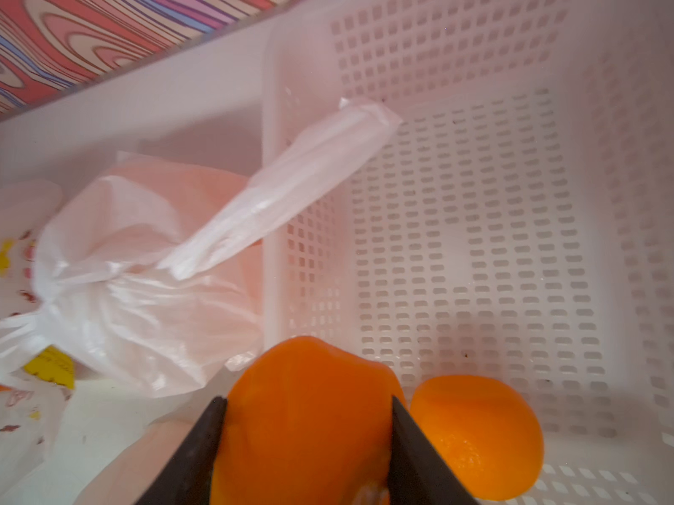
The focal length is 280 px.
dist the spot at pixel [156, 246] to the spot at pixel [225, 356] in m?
0.078 m
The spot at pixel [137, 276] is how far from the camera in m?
0.152 m
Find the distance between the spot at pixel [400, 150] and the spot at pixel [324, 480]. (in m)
0.270 m
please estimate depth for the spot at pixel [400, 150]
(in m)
0.289 m
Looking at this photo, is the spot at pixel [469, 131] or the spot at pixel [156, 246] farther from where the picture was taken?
The spot at pixel [469, 131]
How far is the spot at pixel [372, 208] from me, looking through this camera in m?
0.285 m
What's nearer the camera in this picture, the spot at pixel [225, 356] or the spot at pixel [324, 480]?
The spot at pixel [324, 480]
